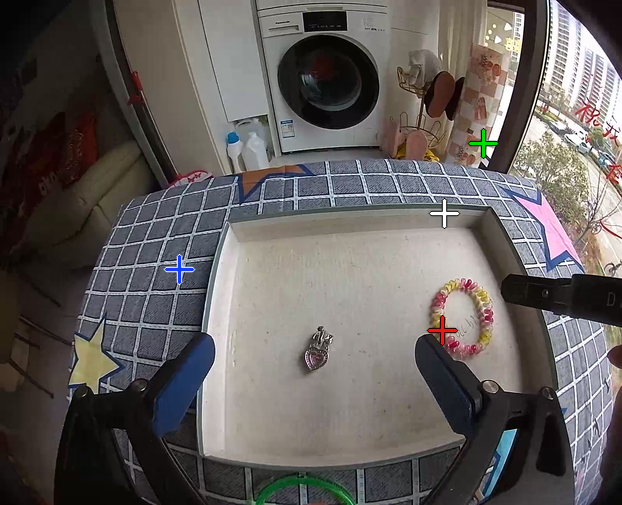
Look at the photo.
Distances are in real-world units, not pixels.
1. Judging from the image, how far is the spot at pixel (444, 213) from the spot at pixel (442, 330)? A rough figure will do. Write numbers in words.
thirteen centimetres
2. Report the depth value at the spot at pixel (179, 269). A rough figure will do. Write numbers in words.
twenty-four centimetres
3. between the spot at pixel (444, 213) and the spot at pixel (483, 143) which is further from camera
the spot at pixel (483, 143)
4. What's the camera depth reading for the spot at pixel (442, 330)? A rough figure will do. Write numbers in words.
seventeen centimetres
